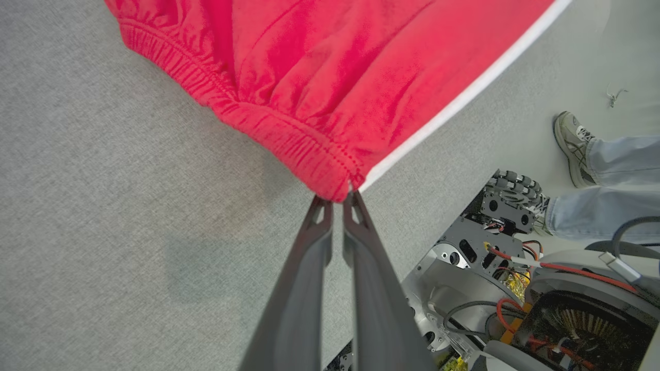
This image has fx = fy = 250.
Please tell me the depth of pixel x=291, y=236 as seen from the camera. Depth: 8.2 in.
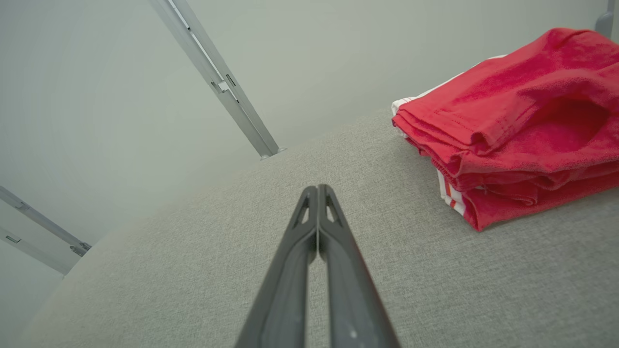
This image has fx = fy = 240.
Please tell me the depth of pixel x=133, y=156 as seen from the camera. Depth: 32.0 in.
